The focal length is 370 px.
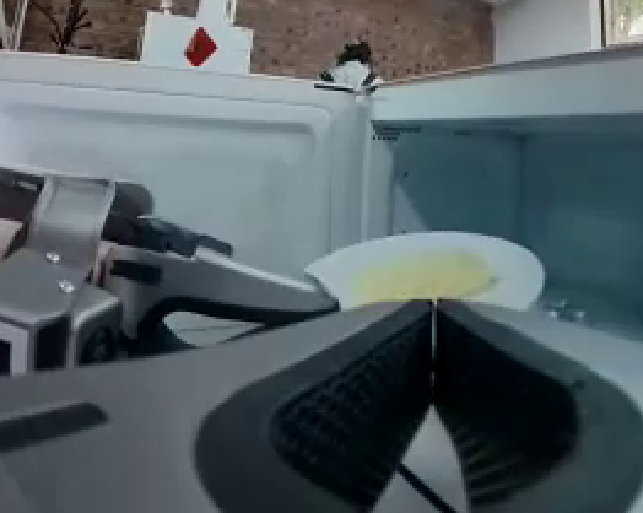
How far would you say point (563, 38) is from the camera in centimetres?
215.9

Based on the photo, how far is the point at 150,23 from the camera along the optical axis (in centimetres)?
139.4

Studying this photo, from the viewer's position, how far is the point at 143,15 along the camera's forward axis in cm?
186.7

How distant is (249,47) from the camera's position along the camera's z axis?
5.192 ft

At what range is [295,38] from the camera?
221.0cm

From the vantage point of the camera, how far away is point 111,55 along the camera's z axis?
1.891 metres

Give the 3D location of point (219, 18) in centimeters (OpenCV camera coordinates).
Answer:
(-55.8, -108.9, 158.4)

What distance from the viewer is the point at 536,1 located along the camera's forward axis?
2269 mm

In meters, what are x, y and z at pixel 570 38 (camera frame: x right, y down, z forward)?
(1.926, -1.629, 2.104)

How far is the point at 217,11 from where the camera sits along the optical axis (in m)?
1.566

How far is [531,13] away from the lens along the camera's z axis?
2353mm

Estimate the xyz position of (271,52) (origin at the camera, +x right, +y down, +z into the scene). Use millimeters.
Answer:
(-383, -1265, 2196)
